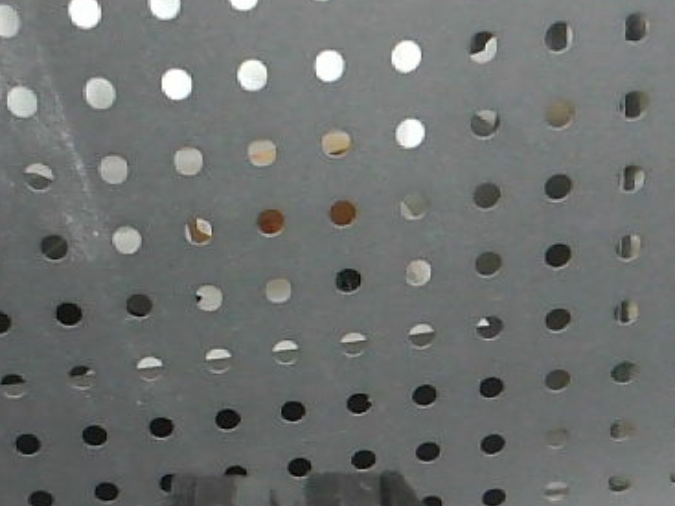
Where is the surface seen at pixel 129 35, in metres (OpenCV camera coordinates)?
(-0.042, -0.043, 0.185)

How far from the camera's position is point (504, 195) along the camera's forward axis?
0.203 metres

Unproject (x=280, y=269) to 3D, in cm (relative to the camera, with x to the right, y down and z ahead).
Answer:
(-1.3, 0.4, 20.3)

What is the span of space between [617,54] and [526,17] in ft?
0.069

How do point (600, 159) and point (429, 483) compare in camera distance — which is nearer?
point (600, 159)

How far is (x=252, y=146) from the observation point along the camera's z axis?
194 millimetres

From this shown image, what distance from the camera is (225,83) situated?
0.189 meters

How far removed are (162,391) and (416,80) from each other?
90mm

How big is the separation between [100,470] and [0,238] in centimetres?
6.1

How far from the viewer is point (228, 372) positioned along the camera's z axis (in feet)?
0.691

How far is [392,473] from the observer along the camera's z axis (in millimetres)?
106

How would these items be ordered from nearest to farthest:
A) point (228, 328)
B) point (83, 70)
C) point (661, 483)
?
point (83, 70), point (228, 328), point (661, 483)

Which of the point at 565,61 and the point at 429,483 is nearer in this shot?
the point at 565,61

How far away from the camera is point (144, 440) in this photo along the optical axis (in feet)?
0.704

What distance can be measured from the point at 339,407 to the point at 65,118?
0.296 ft

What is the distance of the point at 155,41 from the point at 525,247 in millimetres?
91

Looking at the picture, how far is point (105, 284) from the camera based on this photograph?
0.201 m

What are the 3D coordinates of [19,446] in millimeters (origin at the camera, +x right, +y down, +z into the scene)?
(-76, 46, 214)

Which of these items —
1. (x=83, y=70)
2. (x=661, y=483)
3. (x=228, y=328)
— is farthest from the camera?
(x=661, y=483)

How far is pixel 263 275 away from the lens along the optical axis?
203 millimetres

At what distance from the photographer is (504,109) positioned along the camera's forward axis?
0.197 m

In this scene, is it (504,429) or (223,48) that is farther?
(504,429)
